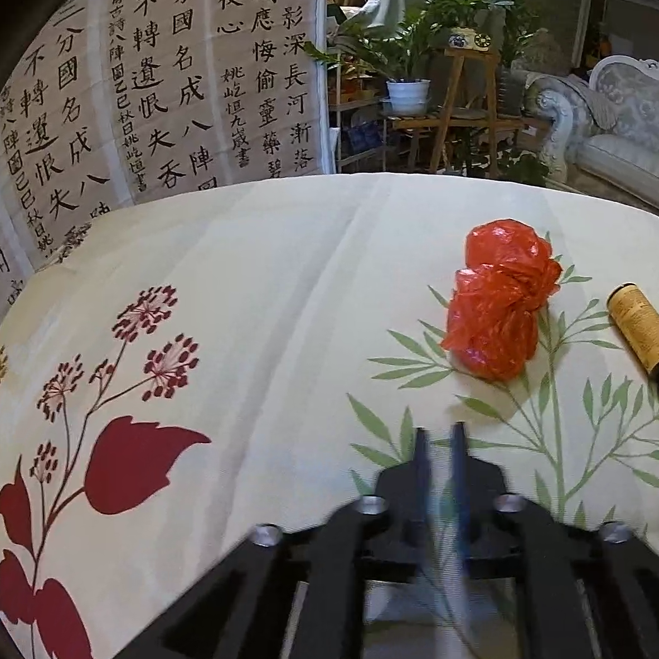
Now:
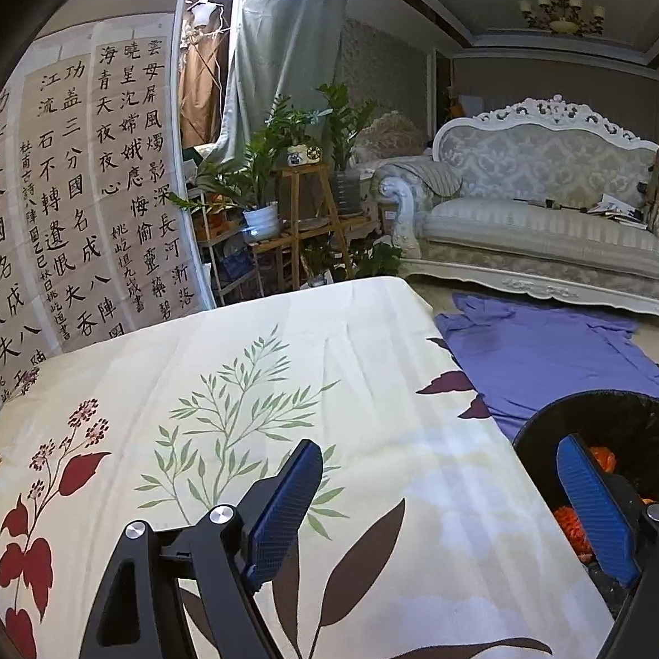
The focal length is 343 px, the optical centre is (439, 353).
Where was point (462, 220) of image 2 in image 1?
[621, 160]
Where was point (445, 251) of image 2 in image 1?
[593, 184]
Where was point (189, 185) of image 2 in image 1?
[327, 42]
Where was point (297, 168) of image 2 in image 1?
[461, 51]
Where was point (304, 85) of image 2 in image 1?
out of view
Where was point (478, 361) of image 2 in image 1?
hidden
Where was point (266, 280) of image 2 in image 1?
[387, 160]
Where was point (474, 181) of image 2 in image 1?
[630, 123]
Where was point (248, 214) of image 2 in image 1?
[393, 86]
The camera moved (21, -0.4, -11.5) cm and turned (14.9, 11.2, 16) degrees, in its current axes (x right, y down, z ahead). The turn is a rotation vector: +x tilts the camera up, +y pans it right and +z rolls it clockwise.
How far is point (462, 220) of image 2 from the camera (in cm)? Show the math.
In image 1: (621, 160)
Lens distortion: too large to triangulate
Estimated depth ≈ 159.5 cm
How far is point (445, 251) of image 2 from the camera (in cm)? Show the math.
In image 1: (593, 184)
Lens distortion: too large to triangulate
Estimated depth ≈ 172.6 cm
